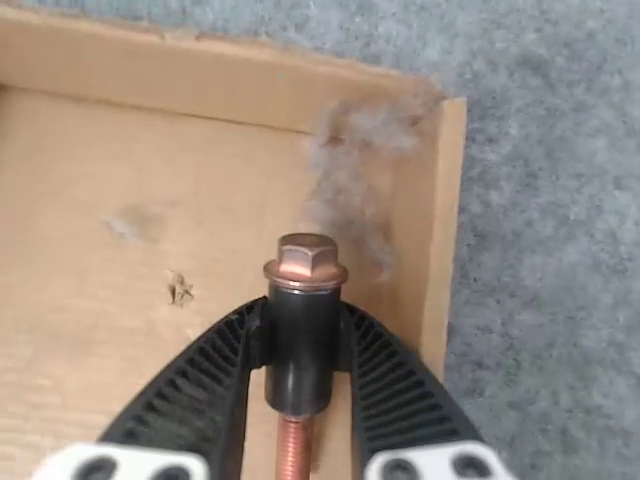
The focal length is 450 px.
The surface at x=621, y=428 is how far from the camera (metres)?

0.168

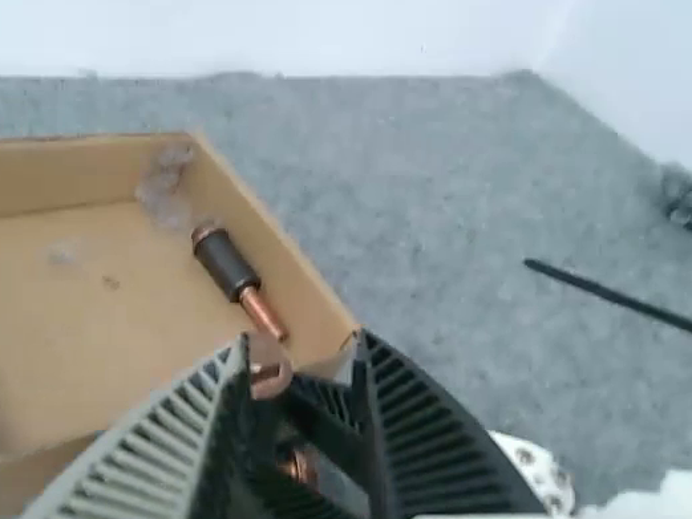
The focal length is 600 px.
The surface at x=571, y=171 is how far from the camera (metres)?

0.618

